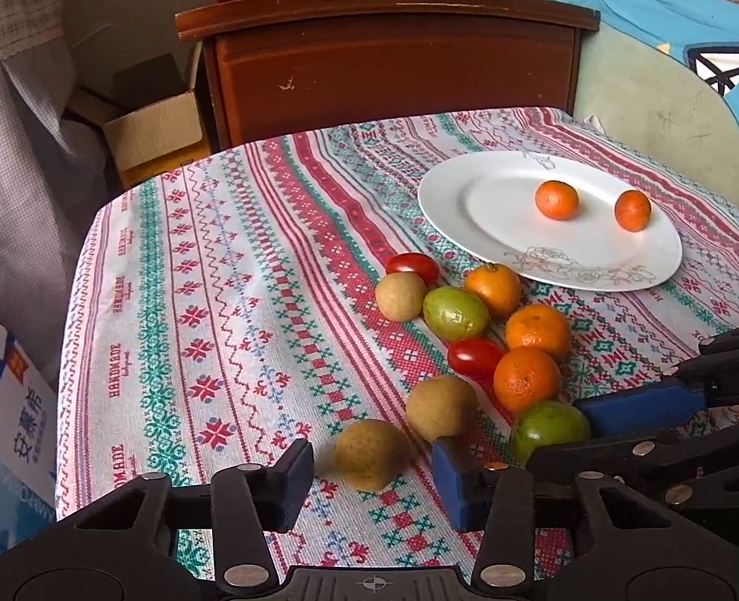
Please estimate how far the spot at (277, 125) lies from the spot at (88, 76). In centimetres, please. 50.8 cm.
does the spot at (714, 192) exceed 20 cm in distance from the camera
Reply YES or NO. YES.
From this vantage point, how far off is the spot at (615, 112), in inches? 18.2 in.
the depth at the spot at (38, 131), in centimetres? 36.4 cm.
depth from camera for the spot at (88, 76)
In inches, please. 23.5 in.
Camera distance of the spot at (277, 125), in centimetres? 41.4 cm.
